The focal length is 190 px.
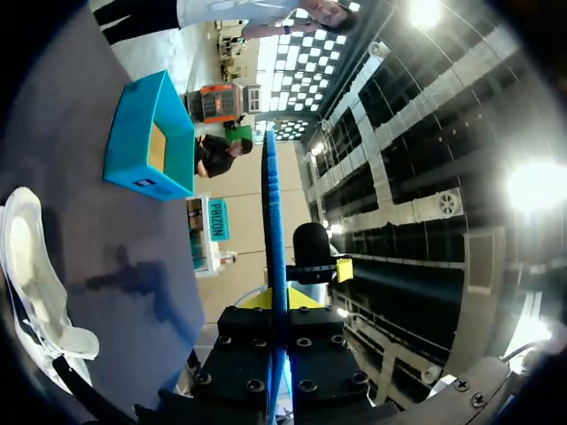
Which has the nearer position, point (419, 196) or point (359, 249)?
point (419, 196)

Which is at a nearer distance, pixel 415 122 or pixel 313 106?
pixel 415 122

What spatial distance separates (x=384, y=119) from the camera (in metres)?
4.746

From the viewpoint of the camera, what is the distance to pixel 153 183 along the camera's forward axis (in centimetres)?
40.8

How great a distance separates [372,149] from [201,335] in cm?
657.8

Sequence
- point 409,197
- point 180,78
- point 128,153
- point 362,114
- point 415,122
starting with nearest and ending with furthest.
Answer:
1. point 128,153
2. point 180,78
3. point 415,122
4. point 409,197
5. point 362,114

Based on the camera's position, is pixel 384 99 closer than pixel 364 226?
Yes

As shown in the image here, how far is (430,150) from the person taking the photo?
142.71 inches

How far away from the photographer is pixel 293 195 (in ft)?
8.381

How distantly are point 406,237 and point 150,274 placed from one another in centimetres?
586.2

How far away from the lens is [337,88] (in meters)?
6.580

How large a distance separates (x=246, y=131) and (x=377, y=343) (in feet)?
32.740

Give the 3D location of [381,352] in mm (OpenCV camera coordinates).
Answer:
(3571, 4871, 4683)

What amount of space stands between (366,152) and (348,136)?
143.1 cm

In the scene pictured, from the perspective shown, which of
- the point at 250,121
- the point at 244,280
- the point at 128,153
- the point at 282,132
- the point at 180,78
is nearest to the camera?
the point at 128,153

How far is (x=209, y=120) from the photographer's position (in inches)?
125.71

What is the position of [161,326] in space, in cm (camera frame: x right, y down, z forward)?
(-38.4, 35.0, 43.2)

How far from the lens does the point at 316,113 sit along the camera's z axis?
26.140ft

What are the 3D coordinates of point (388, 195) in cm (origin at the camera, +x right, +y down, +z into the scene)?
(333.6, -68.5, 516.4)

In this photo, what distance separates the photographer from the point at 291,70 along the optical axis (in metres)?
5.703

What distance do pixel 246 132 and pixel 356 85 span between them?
16.424 feet

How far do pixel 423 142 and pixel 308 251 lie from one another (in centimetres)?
561.3

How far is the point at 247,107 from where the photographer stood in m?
3.115
